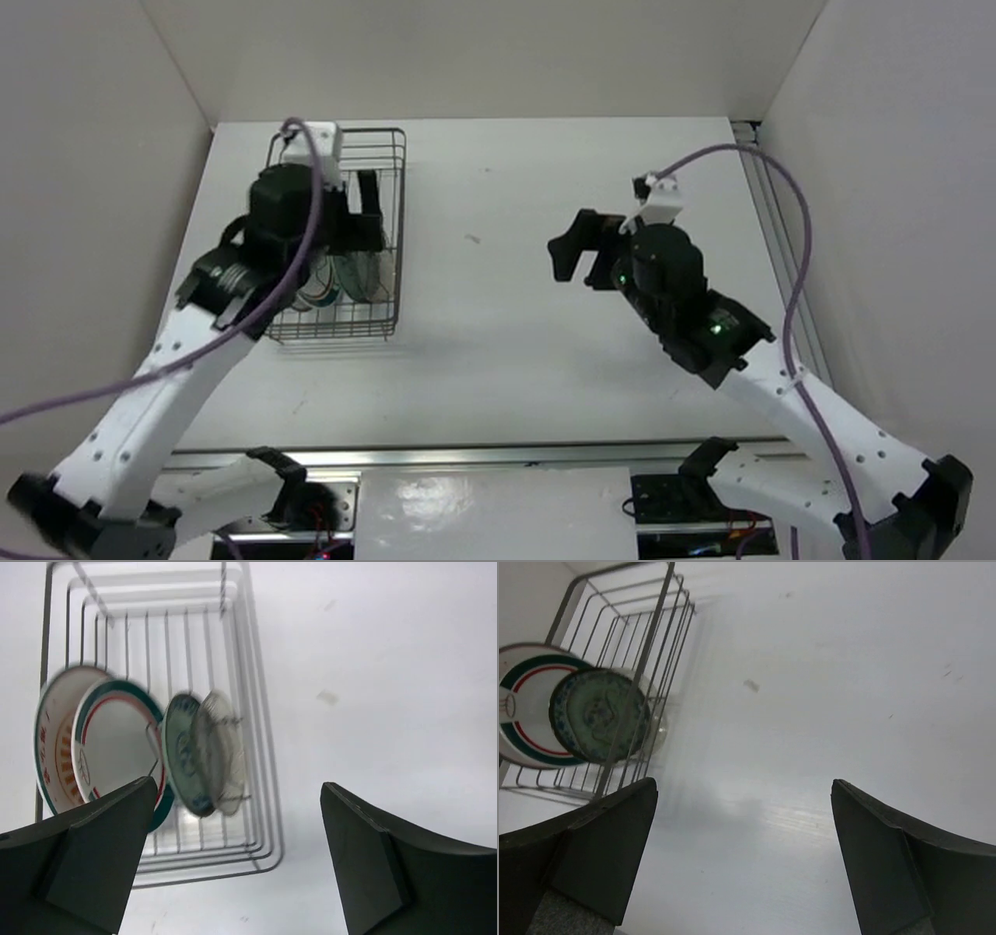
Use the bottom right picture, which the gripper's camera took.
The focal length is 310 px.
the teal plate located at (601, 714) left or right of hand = left
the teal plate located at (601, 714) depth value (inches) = 18.2
